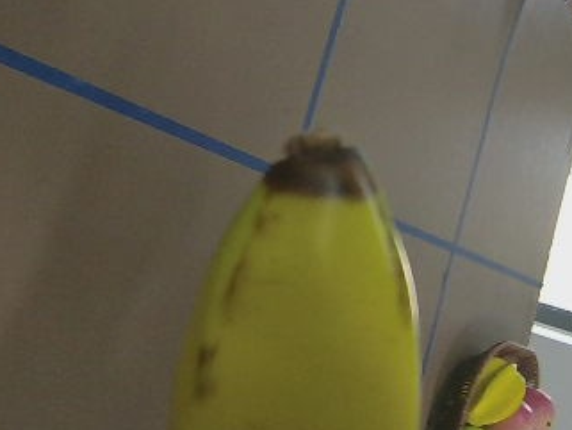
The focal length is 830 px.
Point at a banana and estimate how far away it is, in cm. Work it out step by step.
Pixel: (294, 409)
Endpoints: (191, 323), (417, 354)
Size in the image = √((417 - 191)² + (354 - 323)²) = 228 px
Actual size ≈ 3.4 cm
Distance = focal length × actual size / size in the image = 830 × 3.4 / 228 = 12.4 cm
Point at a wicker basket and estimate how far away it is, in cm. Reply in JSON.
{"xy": [453, 404], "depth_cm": 106.6}
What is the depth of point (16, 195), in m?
0.500
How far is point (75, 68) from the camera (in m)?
0.519
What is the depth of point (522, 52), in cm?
110.2
